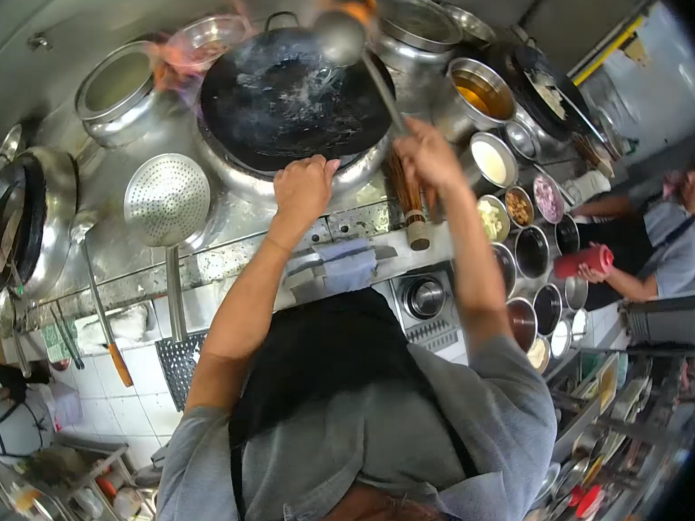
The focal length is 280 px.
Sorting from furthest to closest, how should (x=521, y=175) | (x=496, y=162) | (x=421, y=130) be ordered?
1. (x=521, y=175)
2. (x=496, y=162)
3. (x=421, y=130)

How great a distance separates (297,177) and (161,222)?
1.358ft

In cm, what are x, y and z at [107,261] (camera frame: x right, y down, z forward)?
(-64.6, 1.2, 54.4)

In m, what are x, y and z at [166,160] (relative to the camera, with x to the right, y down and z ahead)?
(-0.431, -0.239, 0.530)

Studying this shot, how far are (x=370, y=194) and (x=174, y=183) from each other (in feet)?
1.645

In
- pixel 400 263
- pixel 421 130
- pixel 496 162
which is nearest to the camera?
pixel 421 130

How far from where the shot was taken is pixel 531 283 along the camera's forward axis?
69.8 centimetres

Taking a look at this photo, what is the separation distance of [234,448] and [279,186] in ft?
1.187

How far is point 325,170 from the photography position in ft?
1.413

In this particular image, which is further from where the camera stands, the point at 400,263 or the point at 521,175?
the point at 521,175

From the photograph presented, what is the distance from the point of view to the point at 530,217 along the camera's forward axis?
2.131ft

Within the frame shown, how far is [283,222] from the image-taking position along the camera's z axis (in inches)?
15.67

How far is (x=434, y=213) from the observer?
0.391m

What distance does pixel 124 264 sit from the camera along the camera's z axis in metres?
0.557

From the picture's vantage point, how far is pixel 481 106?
62.7 centimetres

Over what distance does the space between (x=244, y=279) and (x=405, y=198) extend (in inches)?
16.71

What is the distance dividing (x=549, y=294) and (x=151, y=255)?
1.116 m

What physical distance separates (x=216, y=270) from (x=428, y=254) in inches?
19.90

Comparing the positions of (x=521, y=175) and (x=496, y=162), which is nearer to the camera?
(x=496, y=162)

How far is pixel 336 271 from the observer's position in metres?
0.575

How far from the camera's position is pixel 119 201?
0.572 m

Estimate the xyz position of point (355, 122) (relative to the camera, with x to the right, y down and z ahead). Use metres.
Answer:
(0.025, -0.314, 0.579)

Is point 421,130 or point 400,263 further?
point 400,263
